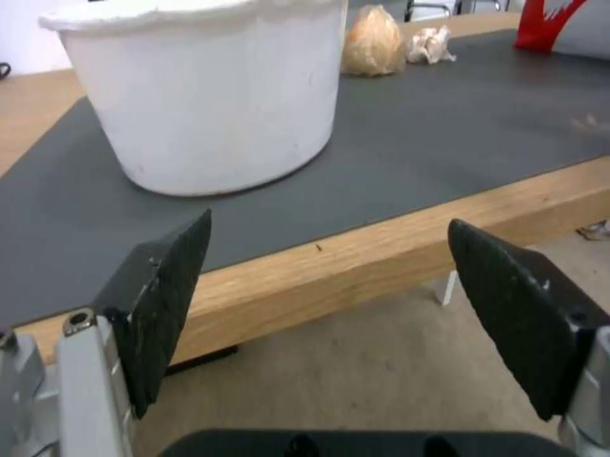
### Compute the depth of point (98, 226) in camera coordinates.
19.7 centimeters

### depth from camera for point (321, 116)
23.3 centimeters

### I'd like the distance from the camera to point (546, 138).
25.4 centimeters

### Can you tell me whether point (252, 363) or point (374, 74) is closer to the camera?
point (374, 74)

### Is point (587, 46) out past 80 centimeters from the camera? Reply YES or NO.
NO

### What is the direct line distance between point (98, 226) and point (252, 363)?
91.4 centimeters

